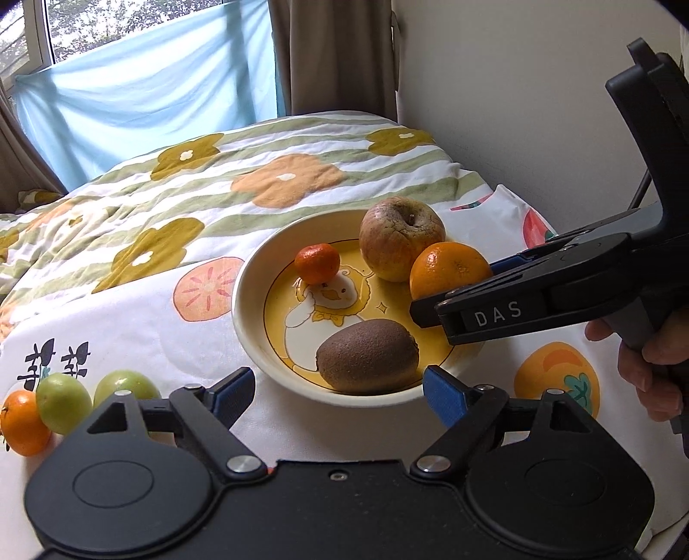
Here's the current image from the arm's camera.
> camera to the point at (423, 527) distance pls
4.4 cm
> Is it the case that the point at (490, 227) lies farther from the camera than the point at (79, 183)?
No
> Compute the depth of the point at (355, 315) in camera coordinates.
25.2 cm
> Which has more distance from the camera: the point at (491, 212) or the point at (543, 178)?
The point at (543, 178)
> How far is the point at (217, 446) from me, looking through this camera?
6.7 cm
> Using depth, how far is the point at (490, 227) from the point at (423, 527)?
34.5 cm
